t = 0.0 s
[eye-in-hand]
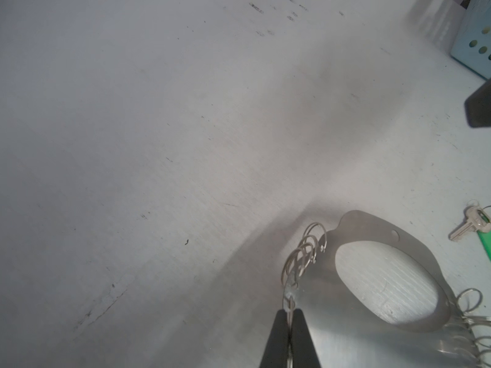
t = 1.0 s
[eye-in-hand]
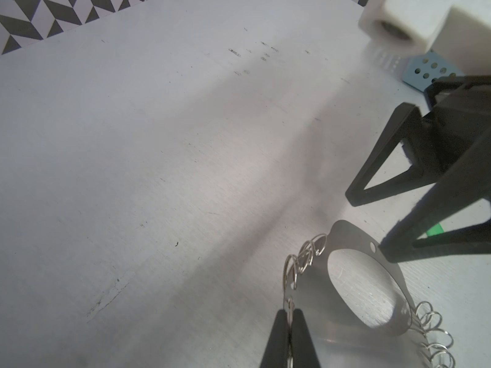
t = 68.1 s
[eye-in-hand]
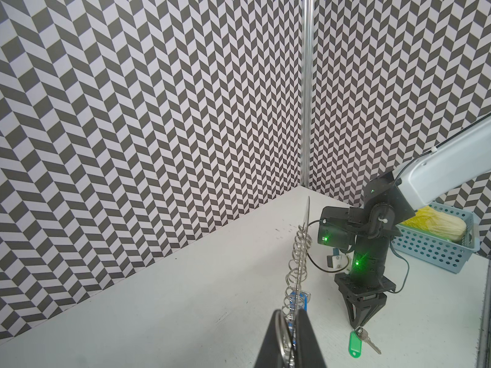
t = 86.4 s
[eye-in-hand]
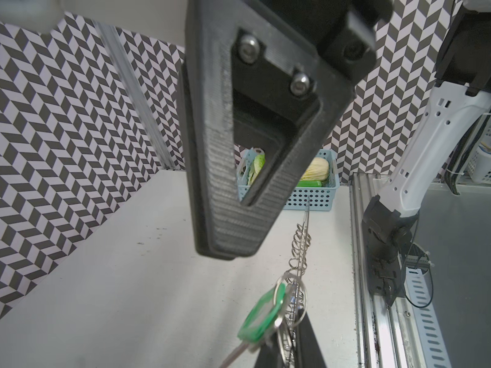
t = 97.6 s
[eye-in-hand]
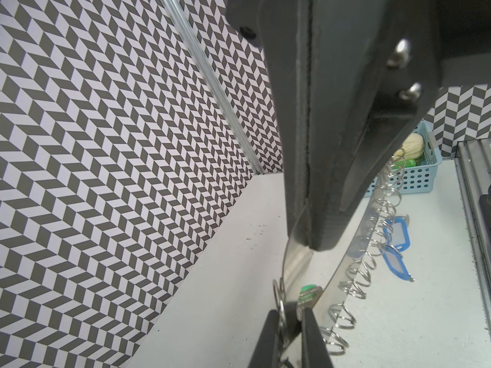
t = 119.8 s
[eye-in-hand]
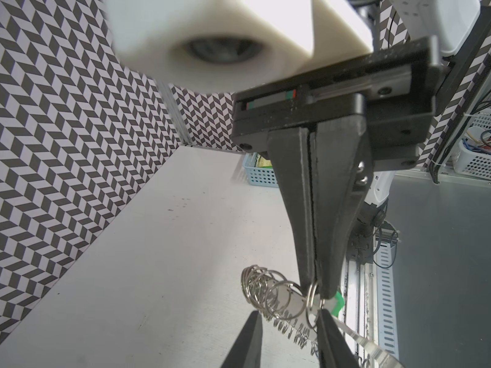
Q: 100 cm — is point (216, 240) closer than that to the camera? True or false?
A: True.
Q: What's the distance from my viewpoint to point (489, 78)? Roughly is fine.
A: About 41 cm.
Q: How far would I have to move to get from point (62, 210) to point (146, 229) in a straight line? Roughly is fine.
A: About 19 cm.
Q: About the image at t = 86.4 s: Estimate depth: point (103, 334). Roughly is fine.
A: About 42 cm.
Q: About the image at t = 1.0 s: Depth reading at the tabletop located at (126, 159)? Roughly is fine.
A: About 23 cm.
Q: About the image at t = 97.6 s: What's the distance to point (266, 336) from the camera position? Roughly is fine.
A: About 7 cm.
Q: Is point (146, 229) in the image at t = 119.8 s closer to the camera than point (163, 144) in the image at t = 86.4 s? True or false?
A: True.
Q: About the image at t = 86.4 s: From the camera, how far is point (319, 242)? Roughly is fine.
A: About 48 cm.
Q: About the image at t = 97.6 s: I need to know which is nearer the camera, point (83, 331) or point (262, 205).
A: Point (83, 331).
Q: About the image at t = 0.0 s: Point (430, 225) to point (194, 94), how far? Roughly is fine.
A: About 24 cm.
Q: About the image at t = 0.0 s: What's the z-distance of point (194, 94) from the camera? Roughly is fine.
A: About 21 cm.
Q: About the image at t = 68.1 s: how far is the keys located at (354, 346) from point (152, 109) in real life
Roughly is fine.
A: About 62 cm.
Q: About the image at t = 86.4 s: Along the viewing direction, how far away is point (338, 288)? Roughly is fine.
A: About 39 cm.
